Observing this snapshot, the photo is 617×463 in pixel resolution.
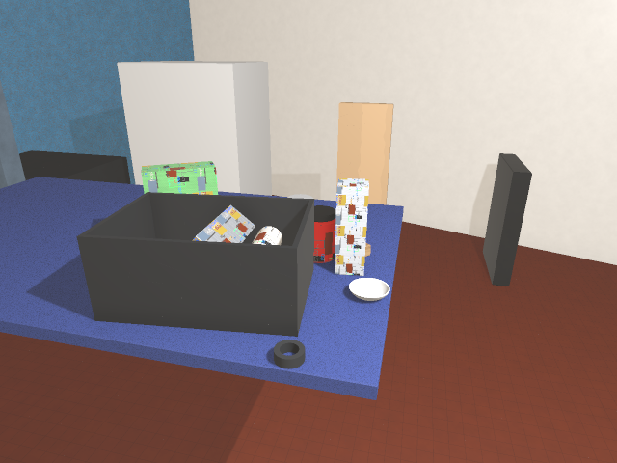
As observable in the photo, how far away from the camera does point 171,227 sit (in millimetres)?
992

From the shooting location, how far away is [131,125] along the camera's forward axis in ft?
7.311

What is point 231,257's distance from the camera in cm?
71.6

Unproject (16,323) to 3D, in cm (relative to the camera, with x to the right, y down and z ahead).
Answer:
(-53.7, 17.0, 79.7)

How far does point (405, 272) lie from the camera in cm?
287.3

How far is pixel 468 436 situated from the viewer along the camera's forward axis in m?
1.641

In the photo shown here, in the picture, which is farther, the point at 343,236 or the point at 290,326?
the point at 343,236

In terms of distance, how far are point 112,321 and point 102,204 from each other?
748mm

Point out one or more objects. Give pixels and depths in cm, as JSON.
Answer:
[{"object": "box", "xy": [351, 226], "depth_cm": 92.7}, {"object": "bowl", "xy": [369, 288], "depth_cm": 90.8}]

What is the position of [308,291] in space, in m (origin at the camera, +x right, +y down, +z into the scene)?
(-0.001, 0.125, 0.895)

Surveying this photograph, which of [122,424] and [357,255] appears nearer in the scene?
[357,255]

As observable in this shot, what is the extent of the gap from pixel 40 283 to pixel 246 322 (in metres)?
0.503

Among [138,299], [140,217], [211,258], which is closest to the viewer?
[211,258]

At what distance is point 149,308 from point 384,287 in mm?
458

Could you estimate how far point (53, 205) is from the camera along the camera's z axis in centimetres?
140.6

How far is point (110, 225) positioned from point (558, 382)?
1963 millimetres

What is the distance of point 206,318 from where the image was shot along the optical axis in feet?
2.524

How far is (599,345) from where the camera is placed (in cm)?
215.5
